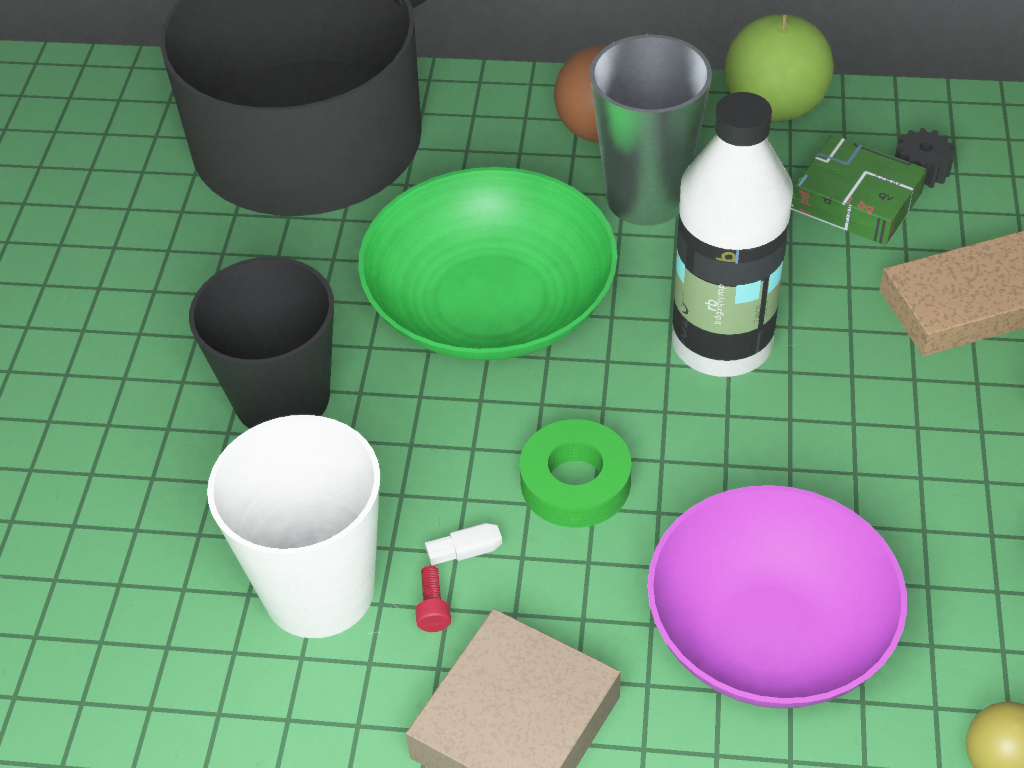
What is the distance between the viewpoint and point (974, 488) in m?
0.933

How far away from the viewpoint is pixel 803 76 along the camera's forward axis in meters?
1.095

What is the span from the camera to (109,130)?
116.4cm

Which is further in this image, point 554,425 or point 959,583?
point 554,425

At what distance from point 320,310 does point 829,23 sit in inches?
27.46

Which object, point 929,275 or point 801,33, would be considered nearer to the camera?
point 929,275

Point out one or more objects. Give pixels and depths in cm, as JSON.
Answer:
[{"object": "cup", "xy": [646, 136], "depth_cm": 101.0}, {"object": "plug", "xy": [464, 543], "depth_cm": 90.8}]

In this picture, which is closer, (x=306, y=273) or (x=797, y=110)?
(x=306, y=273)

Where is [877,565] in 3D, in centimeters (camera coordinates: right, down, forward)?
(19.6, 9.7, 86.4)

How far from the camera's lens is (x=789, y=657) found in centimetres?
86.1

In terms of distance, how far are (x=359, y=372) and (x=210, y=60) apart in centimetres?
29.4

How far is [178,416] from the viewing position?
990 mm

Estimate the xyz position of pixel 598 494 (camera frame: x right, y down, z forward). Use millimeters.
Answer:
(49, 63, 917)

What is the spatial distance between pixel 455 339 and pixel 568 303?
0.249 feet

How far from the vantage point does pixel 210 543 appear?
928 millimetres

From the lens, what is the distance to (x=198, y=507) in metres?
0.945

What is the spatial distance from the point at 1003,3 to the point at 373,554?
869 mm

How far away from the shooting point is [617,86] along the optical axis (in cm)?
105.7
